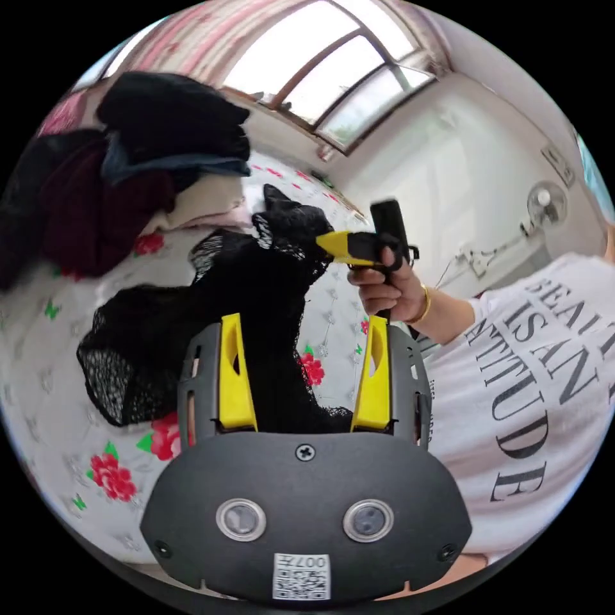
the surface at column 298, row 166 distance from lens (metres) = 2.03
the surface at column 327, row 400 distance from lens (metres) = 0.48
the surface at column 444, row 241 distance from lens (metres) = 1.75
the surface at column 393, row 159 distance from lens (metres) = 1.80
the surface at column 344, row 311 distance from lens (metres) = 0.77
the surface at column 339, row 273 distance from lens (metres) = 0.93
